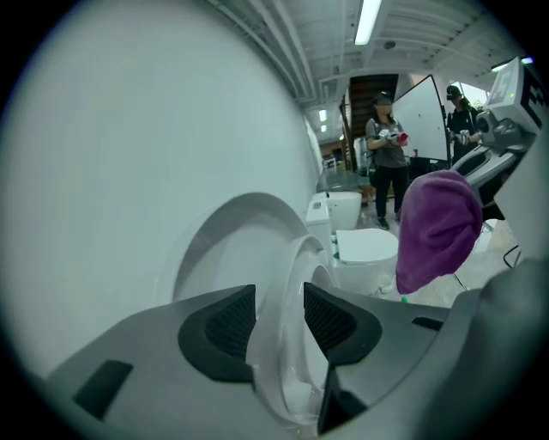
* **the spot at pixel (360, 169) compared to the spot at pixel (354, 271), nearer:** The spot at pixel (354, 271).
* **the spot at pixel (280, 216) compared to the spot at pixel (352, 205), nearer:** The spot at pixel (280, 216).
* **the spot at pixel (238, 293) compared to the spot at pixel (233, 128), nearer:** The spot at pixel (238, 293).
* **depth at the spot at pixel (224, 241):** 164 mm.
